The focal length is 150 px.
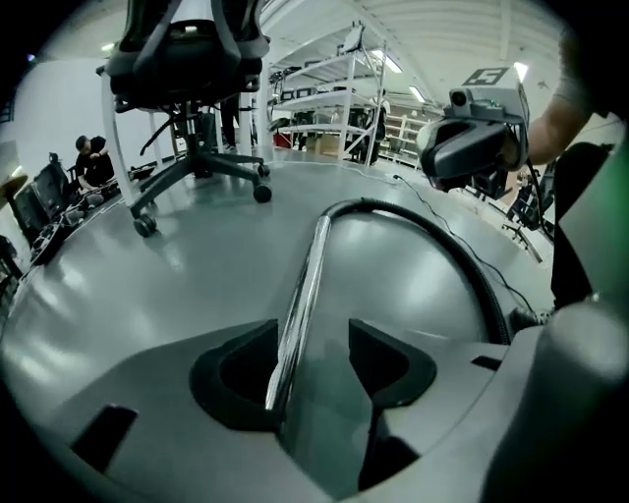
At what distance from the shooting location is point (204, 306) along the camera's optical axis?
0.202 meters

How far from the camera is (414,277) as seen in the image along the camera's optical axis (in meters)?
0.276

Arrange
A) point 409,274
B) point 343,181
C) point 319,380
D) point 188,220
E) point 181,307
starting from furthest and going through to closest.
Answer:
point 343,181
point 188,220
point 409,274
point 181,307
point 319,380

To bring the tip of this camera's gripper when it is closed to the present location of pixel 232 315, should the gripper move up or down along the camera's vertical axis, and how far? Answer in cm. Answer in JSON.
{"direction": "down", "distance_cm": 4.9}

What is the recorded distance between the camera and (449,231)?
0.454 meters

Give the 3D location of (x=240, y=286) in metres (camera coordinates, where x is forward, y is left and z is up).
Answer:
(0.239, 0.128, -0.066)

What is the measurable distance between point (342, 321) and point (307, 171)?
0.914 meters

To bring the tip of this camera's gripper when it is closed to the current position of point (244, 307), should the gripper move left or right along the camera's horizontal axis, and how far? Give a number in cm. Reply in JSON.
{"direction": "left", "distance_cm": 11.7}

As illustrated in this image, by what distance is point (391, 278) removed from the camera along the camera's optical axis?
0.892 feet

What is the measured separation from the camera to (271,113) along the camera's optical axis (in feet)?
7.184

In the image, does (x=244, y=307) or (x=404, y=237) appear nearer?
(x=244, y=307)

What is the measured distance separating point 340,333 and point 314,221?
298 mm

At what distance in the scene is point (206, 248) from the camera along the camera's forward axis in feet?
0.990

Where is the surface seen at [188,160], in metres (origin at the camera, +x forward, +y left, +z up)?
(0.430, 0.498, 0.350)

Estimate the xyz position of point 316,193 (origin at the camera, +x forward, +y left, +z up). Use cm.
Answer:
(58.4, -1.1, 22.8)

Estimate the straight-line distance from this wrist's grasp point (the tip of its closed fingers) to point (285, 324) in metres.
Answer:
0.107

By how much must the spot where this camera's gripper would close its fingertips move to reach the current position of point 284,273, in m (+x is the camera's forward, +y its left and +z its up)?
(0.158, 0.063, 0.008)

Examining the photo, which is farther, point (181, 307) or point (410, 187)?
point (410, 187)

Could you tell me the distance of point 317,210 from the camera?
46.5 centimetres

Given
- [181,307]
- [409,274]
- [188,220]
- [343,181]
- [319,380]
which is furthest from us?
[343,181]

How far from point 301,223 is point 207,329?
1.041 feet

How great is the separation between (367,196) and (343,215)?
0.237 m

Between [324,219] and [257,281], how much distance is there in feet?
0.746

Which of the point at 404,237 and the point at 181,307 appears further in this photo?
the point at 404,237

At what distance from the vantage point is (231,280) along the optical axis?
9.65 inches

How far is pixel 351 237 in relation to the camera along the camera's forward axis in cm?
36.8

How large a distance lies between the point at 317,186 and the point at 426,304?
0.608 m
